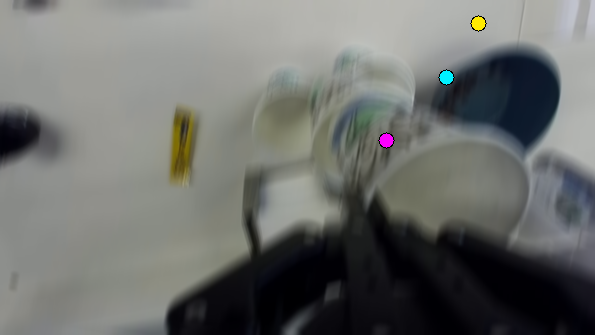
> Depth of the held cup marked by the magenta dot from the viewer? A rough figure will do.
7 in.
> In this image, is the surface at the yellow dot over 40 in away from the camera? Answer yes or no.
No.
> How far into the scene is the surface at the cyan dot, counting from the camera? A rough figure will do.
19 in.
